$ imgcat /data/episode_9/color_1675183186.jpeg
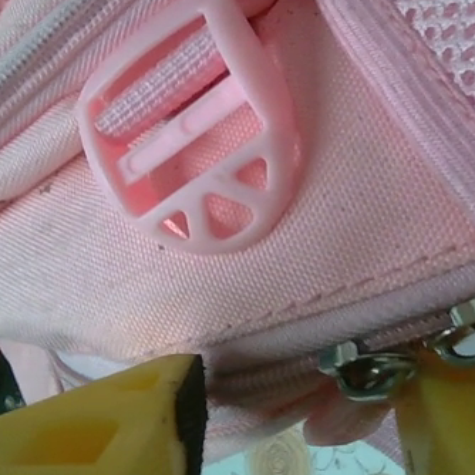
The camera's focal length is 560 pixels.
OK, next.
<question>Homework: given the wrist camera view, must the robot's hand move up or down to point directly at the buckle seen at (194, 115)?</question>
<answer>Up</answer>
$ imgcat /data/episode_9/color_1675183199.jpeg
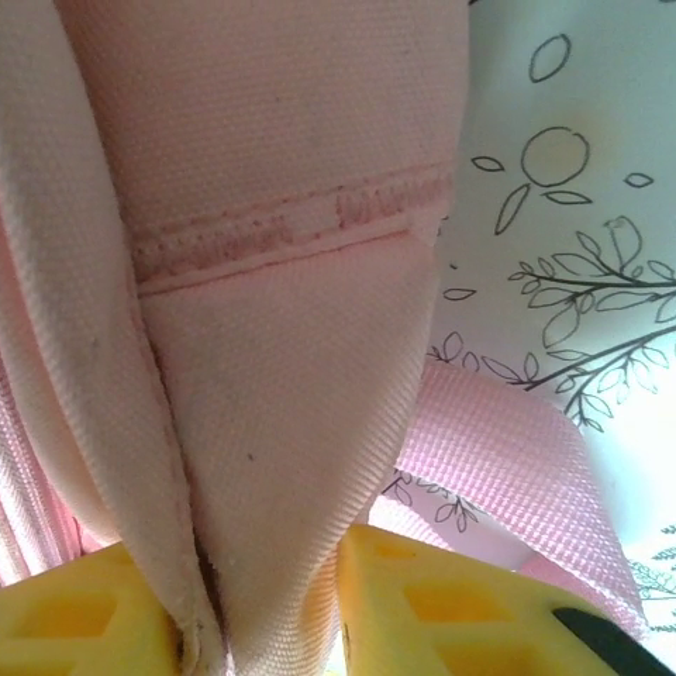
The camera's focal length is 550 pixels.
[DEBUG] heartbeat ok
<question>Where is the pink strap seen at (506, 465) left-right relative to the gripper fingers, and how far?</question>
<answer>Right by 46mm</answer>
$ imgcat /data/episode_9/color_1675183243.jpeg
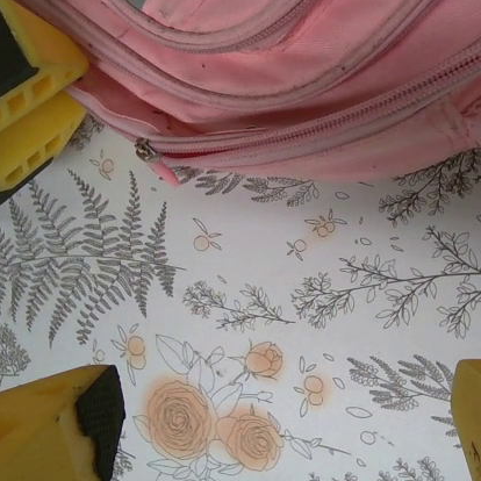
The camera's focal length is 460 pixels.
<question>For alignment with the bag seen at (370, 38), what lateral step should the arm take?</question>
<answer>Right by 31mm</answer>
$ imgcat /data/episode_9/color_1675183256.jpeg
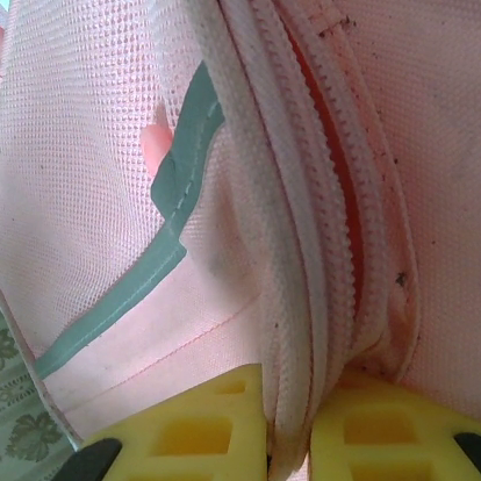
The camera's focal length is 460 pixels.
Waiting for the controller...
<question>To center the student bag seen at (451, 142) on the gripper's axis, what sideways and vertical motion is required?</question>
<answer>Right by 25mm, up by 52mm</answer>
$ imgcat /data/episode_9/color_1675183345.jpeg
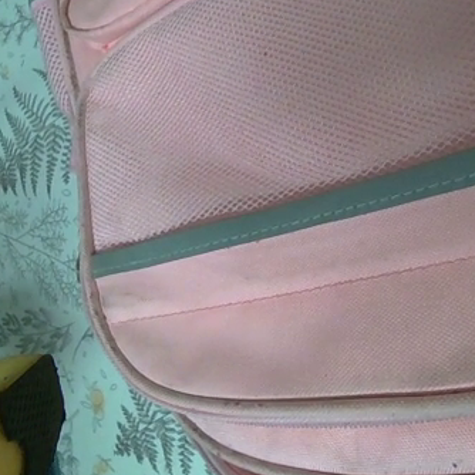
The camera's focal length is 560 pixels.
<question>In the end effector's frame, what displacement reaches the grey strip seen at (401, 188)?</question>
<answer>Right by 27mm, up by 7mm, forward by 55mm</answer>
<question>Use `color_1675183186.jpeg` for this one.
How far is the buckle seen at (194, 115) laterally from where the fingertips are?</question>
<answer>Left by 15mm</answer>
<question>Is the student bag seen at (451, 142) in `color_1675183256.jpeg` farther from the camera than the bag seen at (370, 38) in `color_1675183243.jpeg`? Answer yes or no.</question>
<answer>No</answer>
